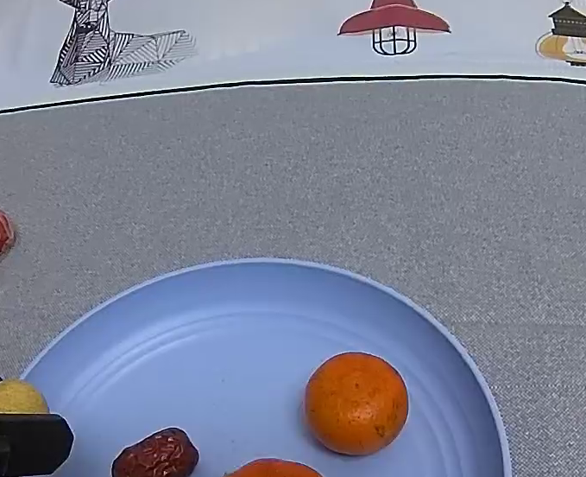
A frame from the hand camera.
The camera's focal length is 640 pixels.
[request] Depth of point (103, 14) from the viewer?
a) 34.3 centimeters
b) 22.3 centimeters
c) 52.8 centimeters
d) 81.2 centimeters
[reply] c
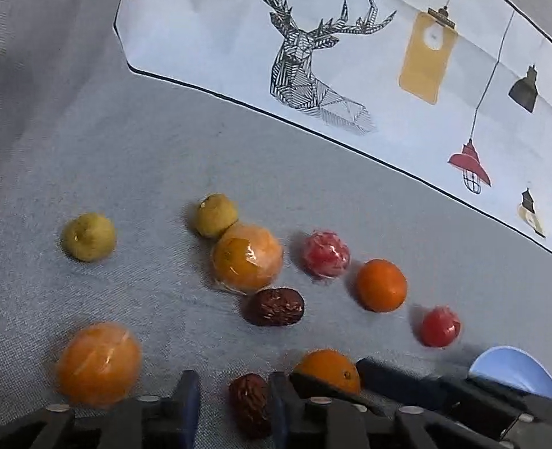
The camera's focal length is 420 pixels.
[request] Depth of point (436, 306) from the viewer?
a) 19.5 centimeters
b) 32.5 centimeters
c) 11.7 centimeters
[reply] b
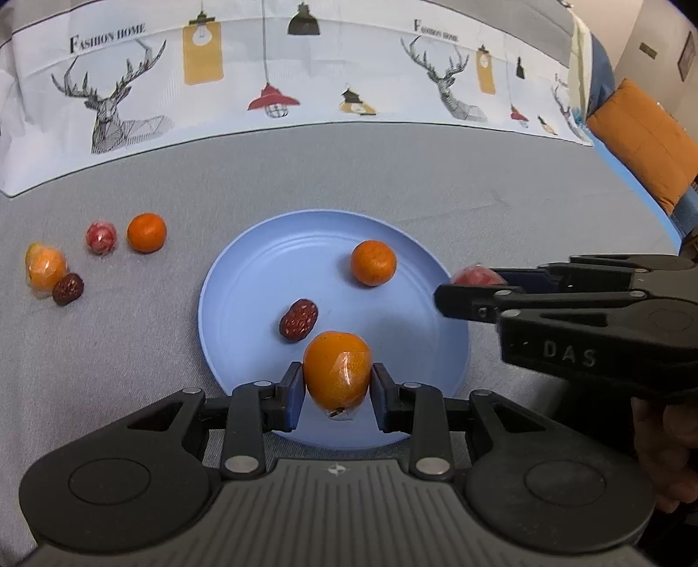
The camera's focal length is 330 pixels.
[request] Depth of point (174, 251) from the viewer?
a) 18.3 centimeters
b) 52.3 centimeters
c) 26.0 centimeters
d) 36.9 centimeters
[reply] c
